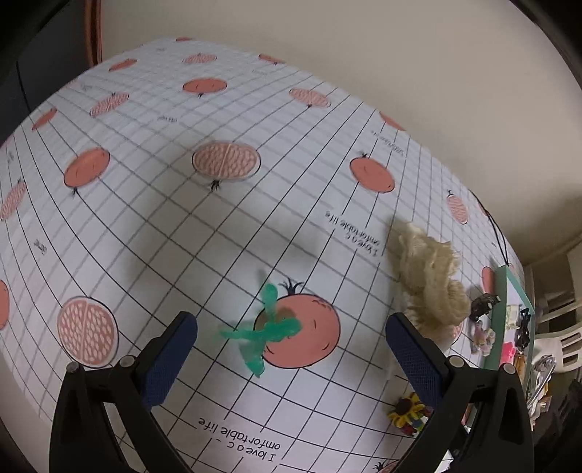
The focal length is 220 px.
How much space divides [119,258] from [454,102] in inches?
23.58

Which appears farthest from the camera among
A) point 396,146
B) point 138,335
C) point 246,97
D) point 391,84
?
point 391,84

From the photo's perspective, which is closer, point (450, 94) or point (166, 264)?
point (166, 264)

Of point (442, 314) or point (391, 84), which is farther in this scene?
point (391, 84)

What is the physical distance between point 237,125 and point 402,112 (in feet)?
1.236

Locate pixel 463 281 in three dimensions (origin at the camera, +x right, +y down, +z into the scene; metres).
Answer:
(0.249, 0.044, 0.248)

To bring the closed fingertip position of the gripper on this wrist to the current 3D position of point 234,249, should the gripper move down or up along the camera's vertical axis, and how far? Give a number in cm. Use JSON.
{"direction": "up", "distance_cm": 3.6}

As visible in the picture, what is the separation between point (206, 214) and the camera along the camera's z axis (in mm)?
184

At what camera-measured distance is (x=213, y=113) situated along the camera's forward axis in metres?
0.237

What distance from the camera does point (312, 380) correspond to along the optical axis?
0.155 meters

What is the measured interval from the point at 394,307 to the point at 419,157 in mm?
296

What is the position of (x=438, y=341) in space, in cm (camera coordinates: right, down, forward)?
(14.0, 8.6, 16.5)

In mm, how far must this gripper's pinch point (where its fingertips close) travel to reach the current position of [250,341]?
50

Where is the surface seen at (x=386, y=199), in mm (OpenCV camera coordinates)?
(119, -62, 254)

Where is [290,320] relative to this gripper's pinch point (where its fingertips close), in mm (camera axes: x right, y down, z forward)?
(0, 19, 37)

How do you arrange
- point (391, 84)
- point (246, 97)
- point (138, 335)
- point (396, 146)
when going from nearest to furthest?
1. point (138, 335)
2. point (246, 97)
3. point (396, 146)
4. point (391, 84)

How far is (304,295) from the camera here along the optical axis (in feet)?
0.592

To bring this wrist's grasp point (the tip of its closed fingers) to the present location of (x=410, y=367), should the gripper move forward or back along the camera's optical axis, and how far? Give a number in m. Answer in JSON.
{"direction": "back", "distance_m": 0.055}

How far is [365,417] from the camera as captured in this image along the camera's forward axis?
5.91 inches

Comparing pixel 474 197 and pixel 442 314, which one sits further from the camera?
pixel 474 197

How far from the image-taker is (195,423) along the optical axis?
118 millimetres

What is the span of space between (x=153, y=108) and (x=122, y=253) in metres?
0.215

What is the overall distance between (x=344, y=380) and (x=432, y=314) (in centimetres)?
9.9

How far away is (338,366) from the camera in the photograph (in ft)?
0.538

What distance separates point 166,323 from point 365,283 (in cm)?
17.5

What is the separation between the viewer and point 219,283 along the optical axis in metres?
0.165

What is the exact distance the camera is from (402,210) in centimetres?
25.7
